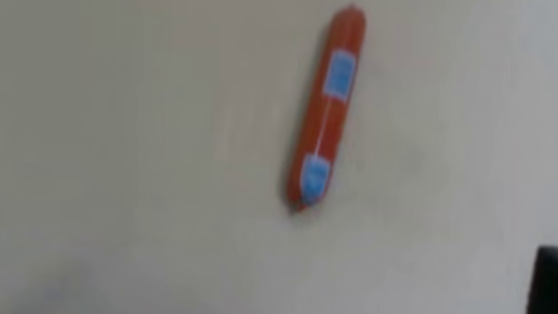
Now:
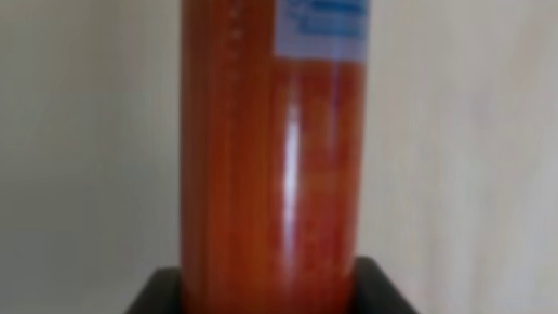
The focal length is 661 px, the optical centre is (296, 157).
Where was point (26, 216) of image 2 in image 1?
[183, 95]
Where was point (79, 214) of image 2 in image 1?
[205, 94]
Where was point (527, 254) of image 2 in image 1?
[404, 99]
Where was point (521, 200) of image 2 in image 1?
[401, 79]
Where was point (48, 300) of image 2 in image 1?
[191, 125]
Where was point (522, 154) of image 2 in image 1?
[401, 62]
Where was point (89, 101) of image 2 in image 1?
[211, 54]
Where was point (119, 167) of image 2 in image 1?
[223, 76]
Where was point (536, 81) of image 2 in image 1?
[407, 35]
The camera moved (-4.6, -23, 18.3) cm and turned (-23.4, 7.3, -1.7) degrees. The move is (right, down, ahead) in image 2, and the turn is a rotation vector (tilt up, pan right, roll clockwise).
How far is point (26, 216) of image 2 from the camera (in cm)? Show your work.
In image 1: (183, 95)
Lens distortion: small
With the camera's turn undone = (183, 95) rotated by (23.4, -7.3, 1.7) degrees = (77, -219)
Shift in y = -219 - 216 = -435 px
Pixels from centre = -219 - 157 = -376 px
Depth = (focal length * move down - pixels from centre * move ahead) / shift = (661 * (-23) - (-376) * 18.3) / (-435) = (-15203 - (-6880.8)) / (-435) = -8322.2 / (-435) = 19.1 cm
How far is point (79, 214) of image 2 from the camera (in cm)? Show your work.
In image 1: (205, 94)
Lens distortion: small
With the camera's turn undone = (205, 94) rotated by (23.4, -7.3, 1.7) degrees = (103, -219)
Shift in y = -219 - 214 = -433 px
Pixels from centre = -219 - 157 = -376 px
Depth = (focal length * move down - pixels from centre * move ahead) / shift = (661 * (-23) - (-376) * 18.3) / (-433) = (-15203 - (-6880.8)) / (-433) = -8322.2 / (-433) = 19.2 cm
